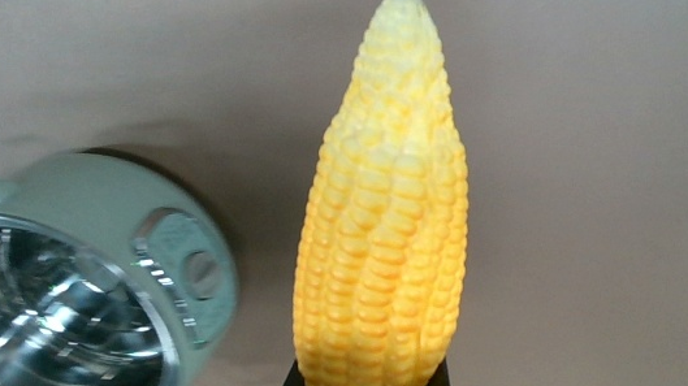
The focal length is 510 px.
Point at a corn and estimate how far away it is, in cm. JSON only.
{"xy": [380, 270], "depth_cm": 11.5}
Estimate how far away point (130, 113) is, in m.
0.456
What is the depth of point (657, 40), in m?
0.384
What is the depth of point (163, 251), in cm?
40.1
